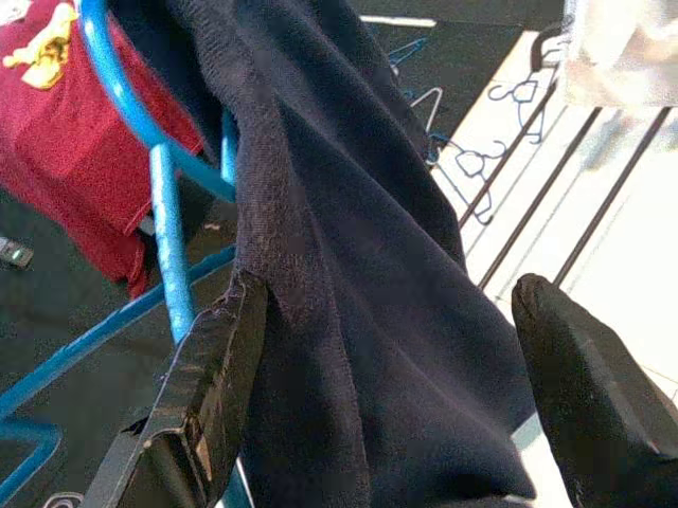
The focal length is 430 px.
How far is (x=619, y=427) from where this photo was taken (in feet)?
0.209

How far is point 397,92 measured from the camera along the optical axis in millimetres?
238

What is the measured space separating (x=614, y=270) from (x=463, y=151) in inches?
15.98

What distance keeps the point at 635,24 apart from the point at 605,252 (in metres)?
0.398

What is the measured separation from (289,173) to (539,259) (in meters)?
0.846

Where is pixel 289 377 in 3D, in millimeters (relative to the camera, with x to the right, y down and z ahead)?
(-13, 29, 102)

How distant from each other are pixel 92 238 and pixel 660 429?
1.285 m

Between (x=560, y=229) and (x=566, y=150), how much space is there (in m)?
0.183

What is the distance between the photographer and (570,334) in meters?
0.079

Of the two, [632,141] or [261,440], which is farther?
[632,141]

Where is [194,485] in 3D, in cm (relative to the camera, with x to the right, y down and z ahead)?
(-2.3, 3.6, 6.6)

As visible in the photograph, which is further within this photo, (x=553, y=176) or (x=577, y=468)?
(x=553, y=176)

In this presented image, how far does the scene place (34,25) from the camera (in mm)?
1109

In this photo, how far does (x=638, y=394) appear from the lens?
0.215 ft

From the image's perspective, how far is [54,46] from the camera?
1.066 meters

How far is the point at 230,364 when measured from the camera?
2.99 inches

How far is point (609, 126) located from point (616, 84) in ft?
0.794

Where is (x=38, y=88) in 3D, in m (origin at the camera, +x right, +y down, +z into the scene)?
(-0.751, -0.410, 1.056)

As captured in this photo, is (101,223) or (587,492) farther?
(101,223)

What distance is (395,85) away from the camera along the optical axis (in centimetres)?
23.9

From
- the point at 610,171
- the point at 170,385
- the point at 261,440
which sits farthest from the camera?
the point at 610,171

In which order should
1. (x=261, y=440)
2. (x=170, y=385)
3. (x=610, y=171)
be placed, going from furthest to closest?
(x=610, y=171)
(x=261, y=440)
(x=170, y=385)

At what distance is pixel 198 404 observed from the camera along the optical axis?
0.066m
